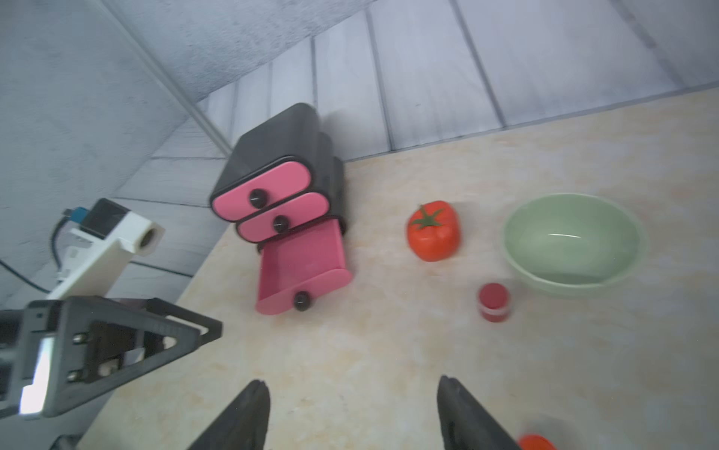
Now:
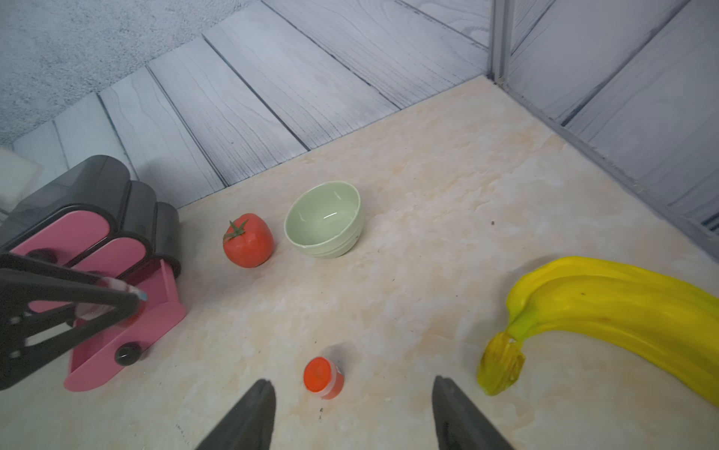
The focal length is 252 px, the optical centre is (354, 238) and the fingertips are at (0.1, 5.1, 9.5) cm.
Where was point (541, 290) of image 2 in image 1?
out of view
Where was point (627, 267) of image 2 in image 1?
out of view
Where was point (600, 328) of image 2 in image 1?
out of view
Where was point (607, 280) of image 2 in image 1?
out of view
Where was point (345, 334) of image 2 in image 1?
[562, 409]
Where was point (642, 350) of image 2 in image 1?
out of view
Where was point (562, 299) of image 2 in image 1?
out of view
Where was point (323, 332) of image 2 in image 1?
[526, 390]
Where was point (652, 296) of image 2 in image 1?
out of view
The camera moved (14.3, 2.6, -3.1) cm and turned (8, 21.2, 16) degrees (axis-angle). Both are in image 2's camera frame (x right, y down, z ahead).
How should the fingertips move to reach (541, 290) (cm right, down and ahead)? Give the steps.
In image 1: out of view, so can't triangulate
Depth ≈ 21.1 cm
Right of the camera ≈ 15.7 cm
Down from the camera ≈ 4.1 cm
Offset = (right, down, depth) − fingertips = (15.7, 4.1, 21.1) − (0.1, 5.1, 9.5) = (15.6, -1.0, 11.6) cm
Between the fingers? no
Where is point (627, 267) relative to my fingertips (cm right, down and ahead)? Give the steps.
In image 1: out of view, so can't triangulate
Depth ≈ 19.9 cm
Right of the camera ≈ 21.7 cm
Down from the camera ≈ 2.1 cm
Offset = (right, down, depth) − fingertips = (21.7, 2.1, 19.9) − (0.1, 5.1, 9.5) = (21.6, -3.0, 10.4) cm
Between the fingers? no
